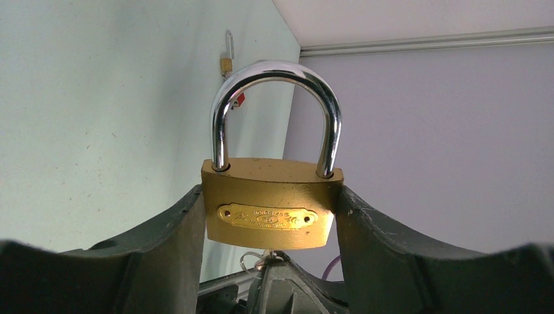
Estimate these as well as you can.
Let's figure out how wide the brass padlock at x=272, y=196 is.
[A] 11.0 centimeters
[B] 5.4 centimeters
B

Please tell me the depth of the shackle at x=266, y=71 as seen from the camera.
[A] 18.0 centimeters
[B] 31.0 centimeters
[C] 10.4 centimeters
C

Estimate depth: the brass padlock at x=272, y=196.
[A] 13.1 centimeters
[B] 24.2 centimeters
A

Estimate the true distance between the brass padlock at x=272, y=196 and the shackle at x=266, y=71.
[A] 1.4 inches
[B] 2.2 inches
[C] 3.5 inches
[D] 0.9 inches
B

